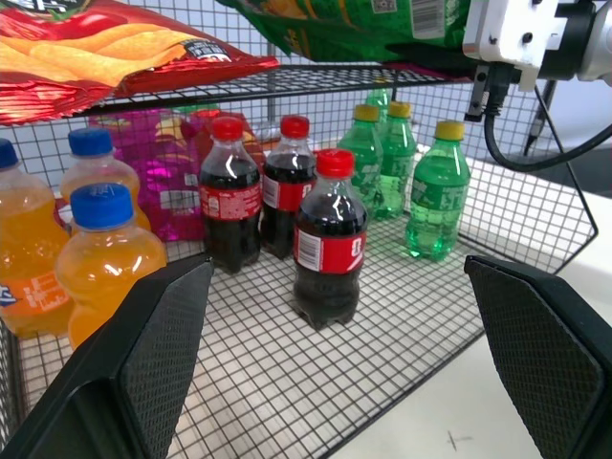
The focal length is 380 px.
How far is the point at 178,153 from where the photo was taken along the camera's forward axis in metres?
0.448

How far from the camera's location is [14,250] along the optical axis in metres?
0.259

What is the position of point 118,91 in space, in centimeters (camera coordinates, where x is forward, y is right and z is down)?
(12.9, -6.5, -4.9)

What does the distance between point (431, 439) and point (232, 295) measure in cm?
20.9

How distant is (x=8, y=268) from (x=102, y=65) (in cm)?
20.0

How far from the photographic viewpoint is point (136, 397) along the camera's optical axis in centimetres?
6.0

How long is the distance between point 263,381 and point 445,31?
10.44 inches

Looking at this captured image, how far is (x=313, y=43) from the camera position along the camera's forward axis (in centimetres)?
29.9

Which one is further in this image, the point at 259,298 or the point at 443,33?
the point at 259,298

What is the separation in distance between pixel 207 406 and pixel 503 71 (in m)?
0.289

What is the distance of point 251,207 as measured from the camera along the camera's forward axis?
361 mm

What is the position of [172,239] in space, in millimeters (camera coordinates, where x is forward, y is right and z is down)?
(437, -155, 8)

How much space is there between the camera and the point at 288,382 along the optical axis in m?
0.281

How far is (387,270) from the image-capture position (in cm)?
42.0

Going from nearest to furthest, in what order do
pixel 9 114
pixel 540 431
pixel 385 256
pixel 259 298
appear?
pixel 540 431 < pixel 9 114 < pixel 259 298 < pixel 385 256

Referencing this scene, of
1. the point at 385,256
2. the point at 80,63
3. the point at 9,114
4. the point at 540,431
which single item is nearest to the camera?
the point at 540,431

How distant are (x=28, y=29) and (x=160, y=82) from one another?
65mm

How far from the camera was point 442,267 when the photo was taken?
16.91 inches

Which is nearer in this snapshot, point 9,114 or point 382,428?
point 9,114

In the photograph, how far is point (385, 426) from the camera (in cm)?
25.1

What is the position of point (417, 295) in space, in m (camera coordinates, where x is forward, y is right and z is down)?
(0.380, 0.113, 0.064)

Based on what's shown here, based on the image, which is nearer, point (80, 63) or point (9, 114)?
point (9, 114)

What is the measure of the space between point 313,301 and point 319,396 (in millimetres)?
76
